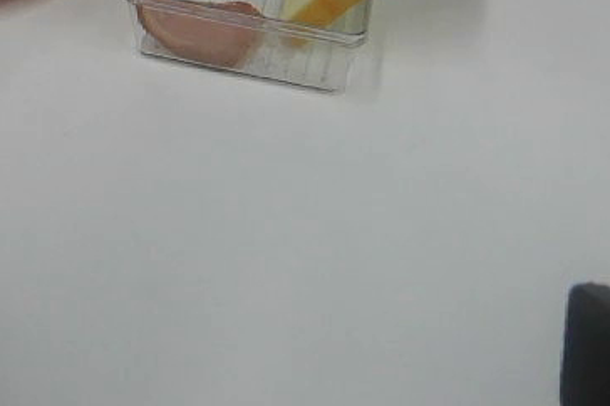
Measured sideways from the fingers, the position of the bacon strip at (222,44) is 0.016 m left.
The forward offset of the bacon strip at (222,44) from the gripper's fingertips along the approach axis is 0.351 m.
